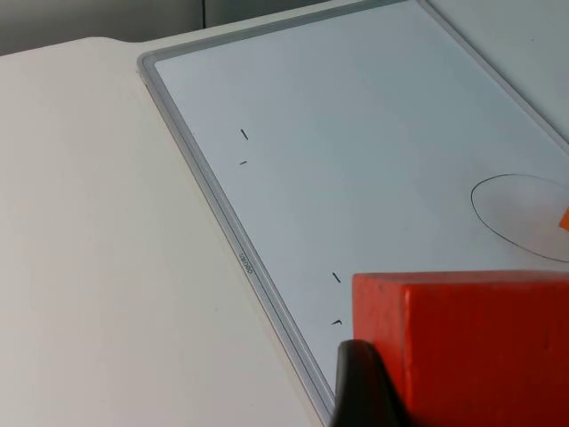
1. Tell me the distance from the viewpoint to the whiteboard at 373,133. Round it.
59 cm
2. From the camera's viewpoint, is the spot at 541,286 closer in than the spot at 107,58?
yep
3. What is the depth value of the spot at 424,173? Round it.
56 cm
4. How far from the camera would you say the spot at 96,237 is? Round it.
49 cm
